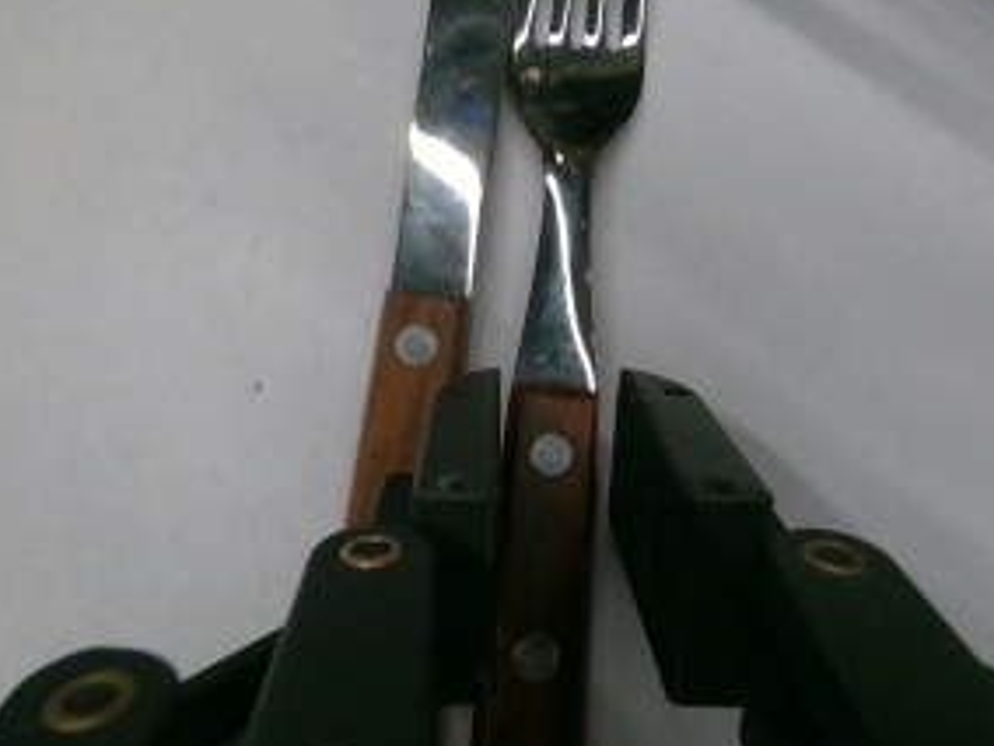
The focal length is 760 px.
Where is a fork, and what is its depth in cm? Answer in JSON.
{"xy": [579, 61], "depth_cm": 13.2}
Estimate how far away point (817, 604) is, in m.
0.062
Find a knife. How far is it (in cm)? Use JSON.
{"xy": [418, 358], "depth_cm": 11.2}
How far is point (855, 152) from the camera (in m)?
0.129
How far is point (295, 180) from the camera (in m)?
0.129
